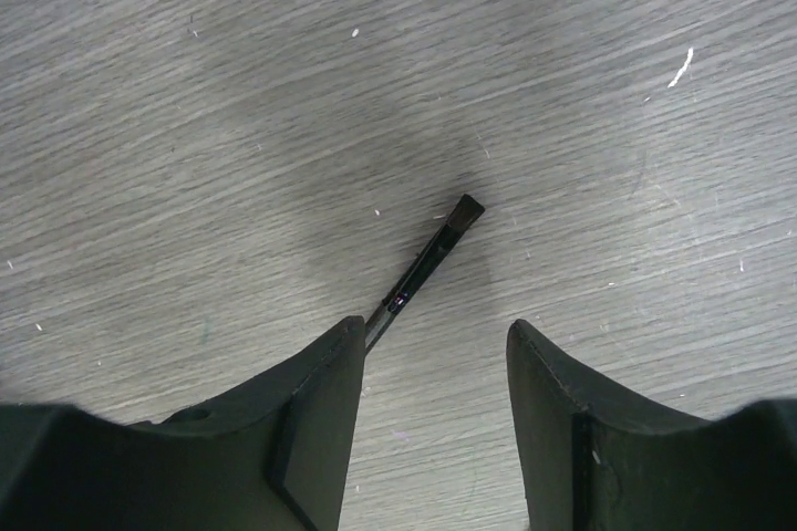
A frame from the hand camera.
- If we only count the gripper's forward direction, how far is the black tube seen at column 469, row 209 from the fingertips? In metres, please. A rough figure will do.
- 0.04 metres.
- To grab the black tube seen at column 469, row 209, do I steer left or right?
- Right.
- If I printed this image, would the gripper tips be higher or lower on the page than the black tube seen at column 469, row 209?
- Lower.
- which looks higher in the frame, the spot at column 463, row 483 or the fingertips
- The fingertips.
